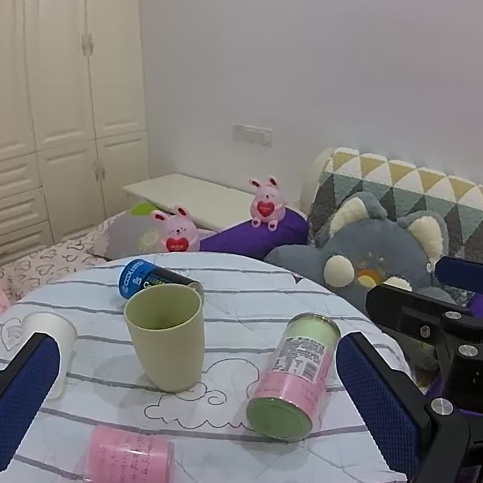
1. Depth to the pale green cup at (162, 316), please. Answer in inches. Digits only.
14.2
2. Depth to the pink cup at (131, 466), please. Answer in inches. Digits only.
8.3
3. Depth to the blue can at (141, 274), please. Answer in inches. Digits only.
18.1
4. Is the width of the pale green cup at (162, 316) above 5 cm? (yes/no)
yes
